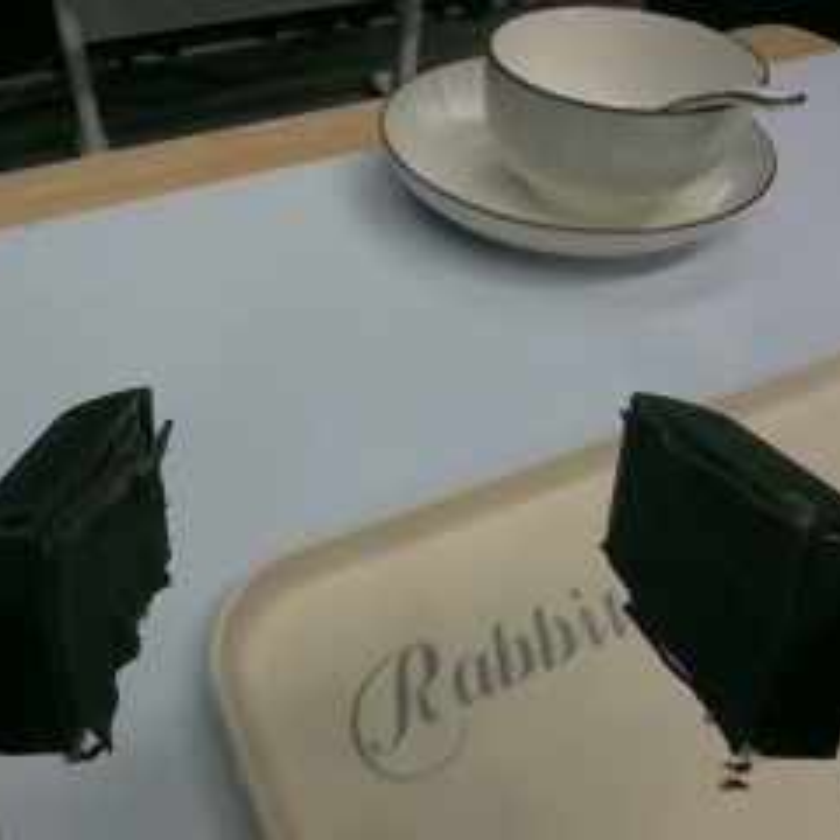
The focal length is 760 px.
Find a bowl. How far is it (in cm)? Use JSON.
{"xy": [593, 64], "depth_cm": 36.4}
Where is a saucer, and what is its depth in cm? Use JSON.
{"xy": [474, 176], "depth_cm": 37.7}
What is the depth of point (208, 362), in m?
0.293
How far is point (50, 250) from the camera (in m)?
0.349
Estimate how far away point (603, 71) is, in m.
0.365
